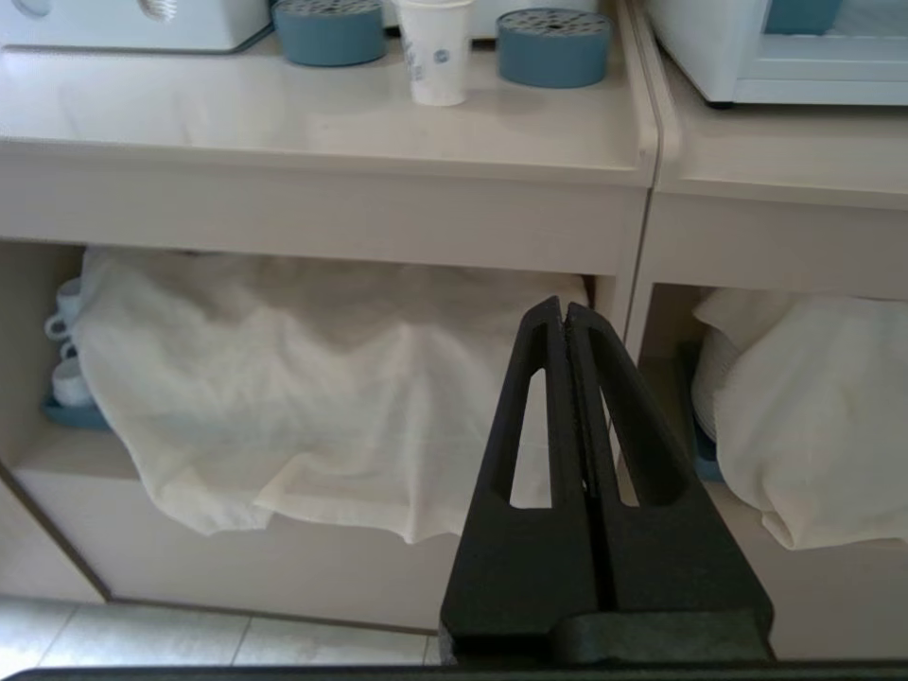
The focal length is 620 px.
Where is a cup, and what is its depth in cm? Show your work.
Position in the image: (58, 327)
Opposite edges: (53, 340), (76, 278)
Span in the image = sqrt((76 - 53)^2 + (340 - 278)^2) = 66 px
Actual span ≈ 10.2 cm
Distance from the camera = focal length * actual span / span in the image = 620 * 10.2 / 66 = 95.8 cm
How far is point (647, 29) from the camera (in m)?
0.717
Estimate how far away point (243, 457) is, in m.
0.865
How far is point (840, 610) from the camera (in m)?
0.897
